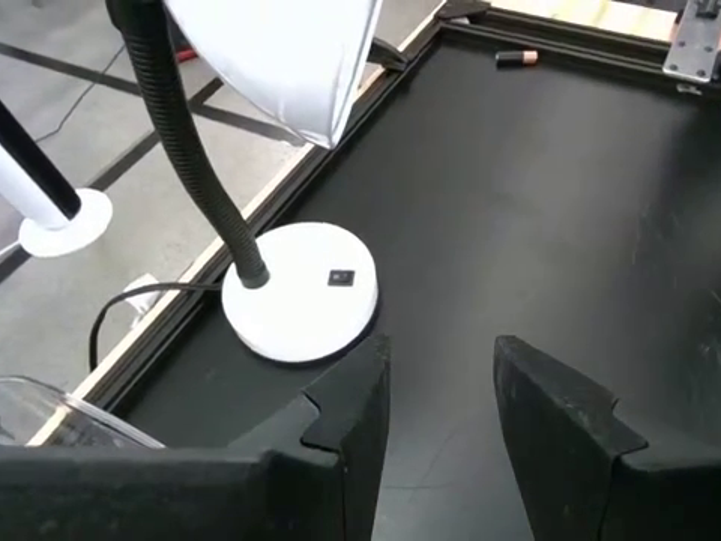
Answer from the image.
Input: How much greater is the camera distance to the spot at [69, 176] than to the spot at [615, 432]?
Output: About 212.6 centimetres.
Input: How much greater is the camera distance to the spot at [431, 146] than to the spot at [505, 391]?
Output: About 45.9 centimetres.
Input: How much greater is the camera distance to the spot at [104, 107] than to the spot at [44, 344]?
Output: About 87.4 centimetres.
Input: Any idea how far the spot at [505, 391] is from the spot at [431, 146]?
Output: Roughly 49.1 centimetres in a straight line.
Input: Not the pixel distance, the real one: how far is the spot at [104, 107] from the spot at [44, 344]?
Output: Roughly 138.6 centimetres in a straight line.
Input: Compute the depth of the spot at [196, 139] in camera coordinates.
Output: That's 30.2 centimetres.
